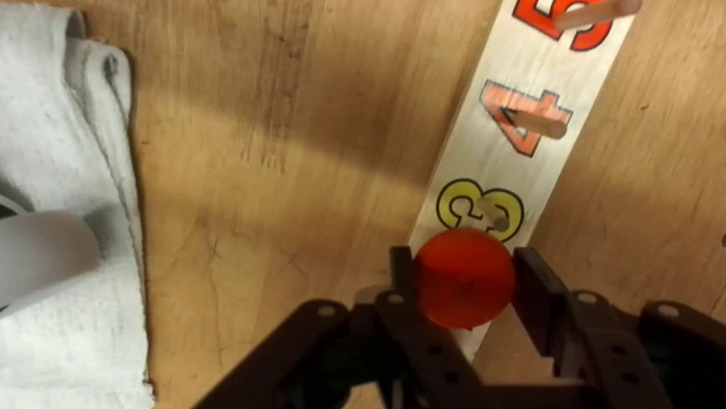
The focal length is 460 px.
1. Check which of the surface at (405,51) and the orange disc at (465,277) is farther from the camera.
surface at (405,51)
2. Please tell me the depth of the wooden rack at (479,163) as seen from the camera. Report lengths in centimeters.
21.3
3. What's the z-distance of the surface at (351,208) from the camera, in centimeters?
22.7
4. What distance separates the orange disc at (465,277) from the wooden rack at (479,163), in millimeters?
74
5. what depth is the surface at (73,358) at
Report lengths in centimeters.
24.9
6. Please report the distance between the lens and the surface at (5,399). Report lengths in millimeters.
257
